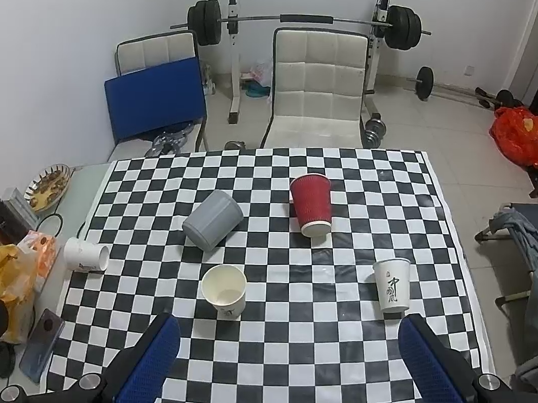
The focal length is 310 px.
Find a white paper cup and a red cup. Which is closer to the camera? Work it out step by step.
White paper cup: pixel (224, 282), depth ≈ 51.0 cm
Red cup: pixel (311, 189), depth ≈ 63.1 cm
Comparison: 51.0 < 63.1
Closer: white paper cup
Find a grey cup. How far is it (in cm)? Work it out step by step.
Position in the image: (218, 214)
Edge pixels: (191, 241), (233, 199)
Apparent size = sqrt((233 - 191)^2 + (241 - 199)^2) = 59 px
Physical size ≈ 11.8 cm
Distance = focal length * physical size / apparent size = 310 * 11.8 / 59 = 62.0 cm
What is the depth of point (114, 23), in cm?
107.8
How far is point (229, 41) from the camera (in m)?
2.00
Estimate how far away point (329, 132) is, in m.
1.35
